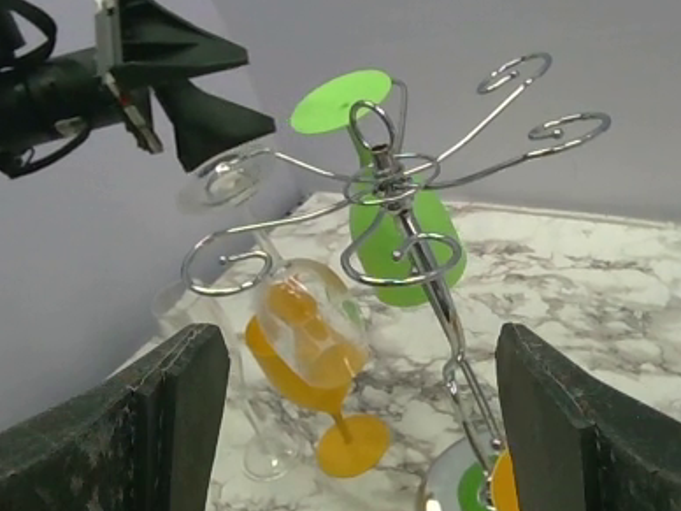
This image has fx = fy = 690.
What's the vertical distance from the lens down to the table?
It's 499mm up.
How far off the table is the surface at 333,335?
Its height is 167mm.
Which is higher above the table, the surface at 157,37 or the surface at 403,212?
It's the surface at 157,37.
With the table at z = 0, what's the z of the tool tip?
I'd estimate 406mm.
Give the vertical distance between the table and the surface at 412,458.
Its height is 0mm.
